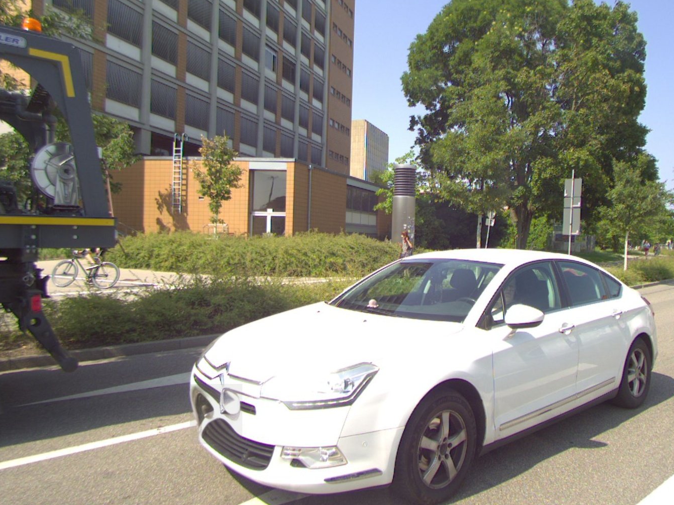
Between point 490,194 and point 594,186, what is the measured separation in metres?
23.8

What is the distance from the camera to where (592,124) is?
29.5 meters

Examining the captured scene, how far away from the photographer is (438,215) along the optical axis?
146ft

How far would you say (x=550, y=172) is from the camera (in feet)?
93.9

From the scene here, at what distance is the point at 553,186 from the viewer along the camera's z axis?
30914mm

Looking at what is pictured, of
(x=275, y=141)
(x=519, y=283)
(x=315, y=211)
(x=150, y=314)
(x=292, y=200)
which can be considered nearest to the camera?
(x=519, y=283)

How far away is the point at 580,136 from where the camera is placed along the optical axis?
107ft

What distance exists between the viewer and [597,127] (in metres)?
29.3

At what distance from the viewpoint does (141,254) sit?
1866cm

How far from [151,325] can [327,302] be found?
431cm

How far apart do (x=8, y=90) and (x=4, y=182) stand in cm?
102

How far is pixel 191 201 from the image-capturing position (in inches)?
1060

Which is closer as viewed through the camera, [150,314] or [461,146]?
[150,314]

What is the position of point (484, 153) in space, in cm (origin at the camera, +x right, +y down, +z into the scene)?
(368, -238, 1235)

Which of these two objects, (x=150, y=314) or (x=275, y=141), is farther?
(x=275, y=141)

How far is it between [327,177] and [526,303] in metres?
25.0

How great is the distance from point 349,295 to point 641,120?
33405 millimetres

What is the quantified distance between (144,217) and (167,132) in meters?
8.26

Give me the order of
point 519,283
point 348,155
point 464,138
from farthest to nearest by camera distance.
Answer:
point 348,155
point 464,138
point 519,283

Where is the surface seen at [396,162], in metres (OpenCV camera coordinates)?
(2.97, -4.29, 24.63)

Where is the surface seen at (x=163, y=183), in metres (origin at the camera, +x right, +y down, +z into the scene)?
(-9.34, -3.56, 27.36)

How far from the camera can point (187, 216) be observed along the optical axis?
2697cm

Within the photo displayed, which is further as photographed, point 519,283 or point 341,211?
point 341,211
